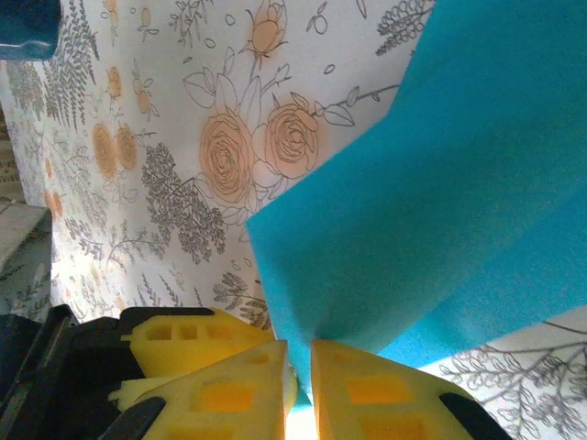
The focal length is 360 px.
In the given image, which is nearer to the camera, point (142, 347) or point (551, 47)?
point (551, 47)

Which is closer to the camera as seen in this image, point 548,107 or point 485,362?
point 548,107

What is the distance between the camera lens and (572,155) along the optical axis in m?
0.066

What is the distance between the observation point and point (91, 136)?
0.878 feet

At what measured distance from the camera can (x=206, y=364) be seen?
0.481 ft

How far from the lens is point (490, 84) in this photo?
0.226 ft

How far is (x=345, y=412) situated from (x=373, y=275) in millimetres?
30

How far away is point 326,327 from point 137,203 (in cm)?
18.8

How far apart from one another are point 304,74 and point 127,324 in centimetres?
12.0

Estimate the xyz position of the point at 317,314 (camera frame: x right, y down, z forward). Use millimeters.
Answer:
(5, 23, 86)

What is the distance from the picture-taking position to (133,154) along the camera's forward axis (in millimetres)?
221

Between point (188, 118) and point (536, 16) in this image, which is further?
point (188, 118)

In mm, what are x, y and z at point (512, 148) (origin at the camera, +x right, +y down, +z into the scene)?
(41, -14, 68)

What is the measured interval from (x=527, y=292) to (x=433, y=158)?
0.040 m

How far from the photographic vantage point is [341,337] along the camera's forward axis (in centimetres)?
8.9

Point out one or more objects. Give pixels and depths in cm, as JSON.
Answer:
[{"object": "paper", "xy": [440, 203], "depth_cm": 7.4}]

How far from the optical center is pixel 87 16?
22.6 centimetres

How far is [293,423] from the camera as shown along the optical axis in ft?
0.531
